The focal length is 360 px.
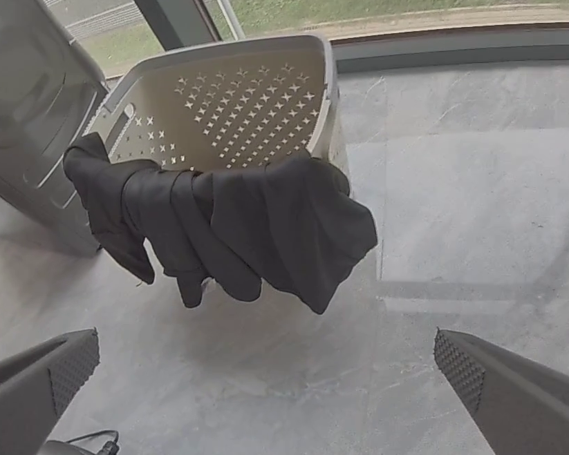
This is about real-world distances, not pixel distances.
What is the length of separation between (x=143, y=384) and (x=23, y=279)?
54.2cm

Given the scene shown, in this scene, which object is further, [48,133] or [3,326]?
[3,326]

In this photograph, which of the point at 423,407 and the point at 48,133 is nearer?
the point at 423,407

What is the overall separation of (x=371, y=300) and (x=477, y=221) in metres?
0.25

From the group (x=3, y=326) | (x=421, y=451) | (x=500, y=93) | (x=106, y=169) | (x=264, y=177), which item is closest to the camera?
(x=264, y=177)

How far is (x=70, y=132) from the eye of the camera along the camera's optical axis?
0.72 meters

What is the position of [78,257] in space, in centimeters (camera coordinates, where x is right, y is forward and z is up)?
(-53.9, 87.5, -9.8)

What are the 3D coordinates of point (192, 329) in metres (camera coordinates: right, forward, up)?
(-0.178, 0.703, -0.206)

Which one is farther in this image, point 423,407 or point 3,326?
point 3,326

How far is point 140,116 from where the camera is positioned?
598 mm

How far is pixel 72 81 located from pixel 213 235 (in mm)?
579

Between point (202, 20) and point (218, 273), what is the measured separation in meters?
0.73

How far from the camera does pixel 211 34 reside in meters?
0.91

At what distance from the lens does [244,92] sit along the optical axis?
23.50 inches

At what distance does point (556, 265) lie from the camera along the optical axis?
1.820 ft

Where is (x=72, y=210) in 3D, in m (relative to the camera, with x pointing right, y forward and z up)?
(-0.488, 0.757, 0.025)

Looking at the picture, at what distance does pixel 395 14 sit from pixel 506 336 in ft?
2.52

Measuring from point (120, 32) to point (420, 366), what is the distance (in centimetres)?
117.0

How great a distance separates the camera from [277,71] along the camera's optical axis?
0.54 m

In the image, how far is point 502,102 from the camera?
729mm

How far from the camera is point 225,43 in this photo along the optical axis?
514 mm

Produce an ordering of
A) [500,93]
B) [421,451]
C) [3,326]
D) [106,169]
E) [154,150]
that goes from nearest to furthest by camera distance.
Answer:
1. [106,169]
2. [421,451]
3. [154,150]
4. [500,93]
5. [3,326]

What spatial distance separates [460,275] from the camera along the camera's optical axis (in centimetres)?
60.7
